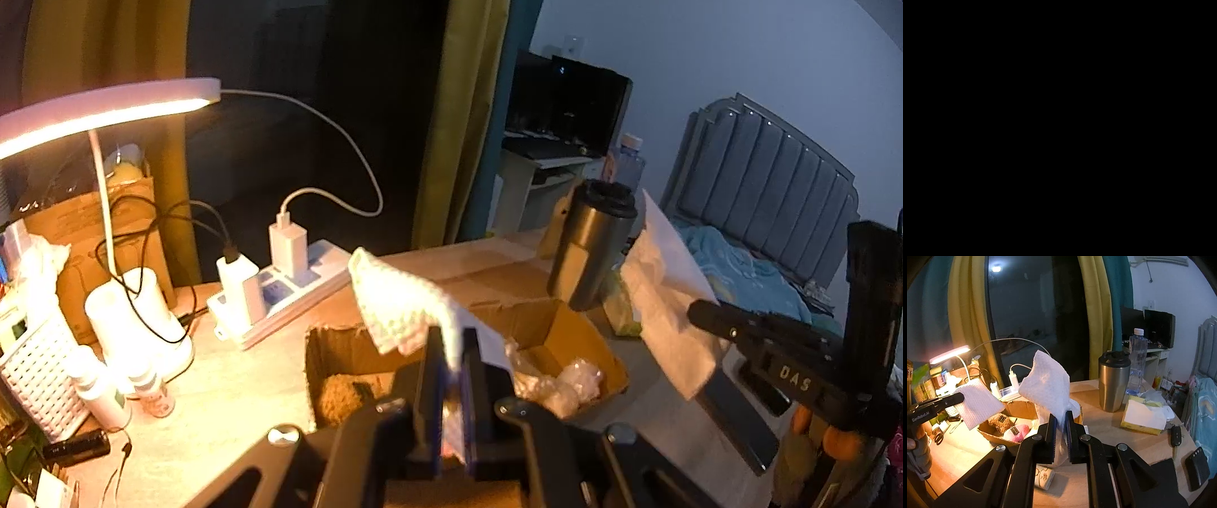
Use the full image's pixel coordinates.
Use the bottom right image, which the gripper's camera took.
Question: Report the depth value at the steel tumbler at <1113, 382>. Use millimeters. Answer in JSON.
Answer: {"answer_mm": 278}

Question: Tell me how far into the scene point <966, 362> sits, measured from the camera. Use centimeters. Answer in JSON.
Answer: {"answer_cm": 41.4}

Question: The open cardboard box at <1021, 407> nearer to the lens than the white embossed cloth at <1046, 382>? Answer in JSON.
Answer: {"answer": false}

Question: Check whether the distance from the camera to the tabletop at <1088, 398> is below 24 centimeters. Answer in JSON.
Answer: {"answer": false}

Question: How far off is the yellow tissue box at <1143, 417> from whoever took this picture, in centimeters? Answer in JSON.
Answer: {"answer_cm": 23.0}

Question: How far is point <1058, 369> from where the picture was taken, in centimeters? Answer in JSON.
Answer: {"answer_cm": 13.0}

